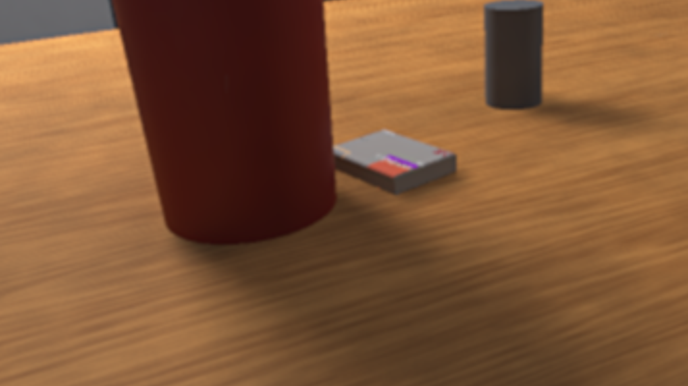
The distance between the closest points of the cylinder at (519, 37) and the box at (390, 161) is 3.4 inches.
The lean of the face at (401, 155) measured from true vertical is 90°.
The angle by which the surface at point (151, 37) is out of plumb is 2°.
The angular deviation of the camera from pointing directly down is 67°.
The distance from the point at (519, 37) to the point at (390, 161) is 5.0 inches.
